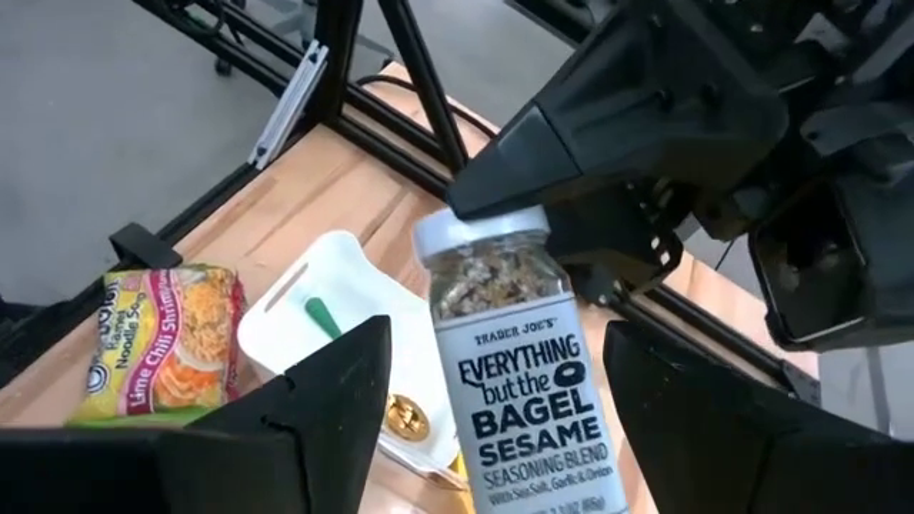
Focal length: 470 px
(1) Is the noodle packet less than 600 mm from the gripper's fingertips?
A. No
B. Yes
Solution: B
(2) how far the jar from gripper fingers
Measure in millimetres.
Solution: 23 mm
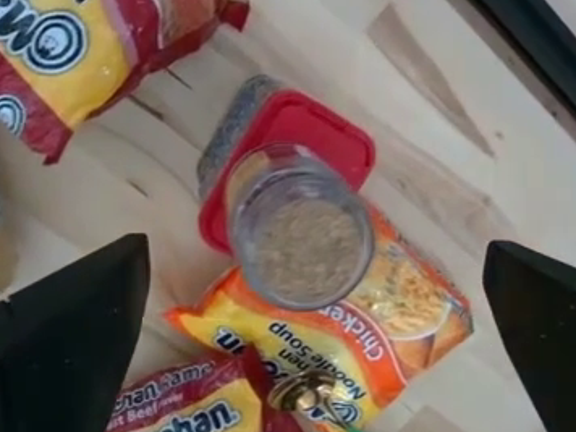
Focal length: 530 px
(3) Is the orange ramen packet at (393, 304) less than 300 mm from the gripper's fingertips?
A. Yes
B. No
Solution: A
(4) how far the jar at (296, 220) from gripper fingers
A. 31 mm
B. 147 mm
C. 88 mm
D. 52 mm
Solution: A
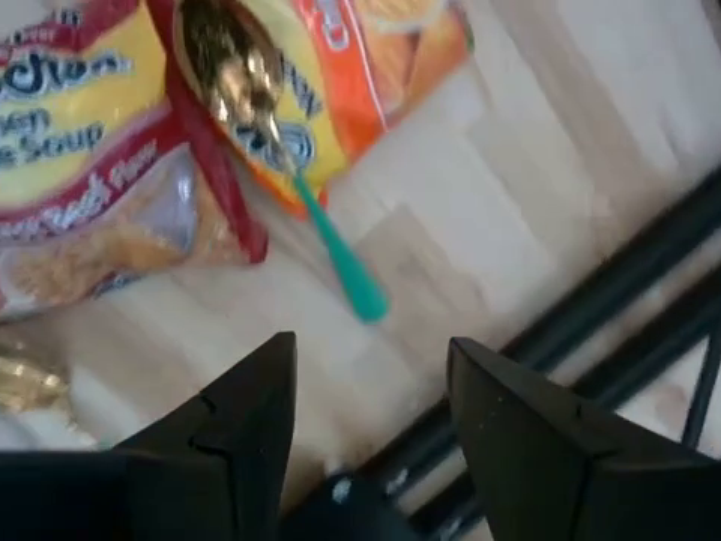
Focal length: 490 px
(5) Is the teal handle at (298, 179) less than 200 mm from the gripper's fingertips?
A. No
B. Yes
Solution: B
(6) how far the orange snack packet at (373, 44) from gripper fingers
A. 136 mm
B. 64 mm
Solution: A
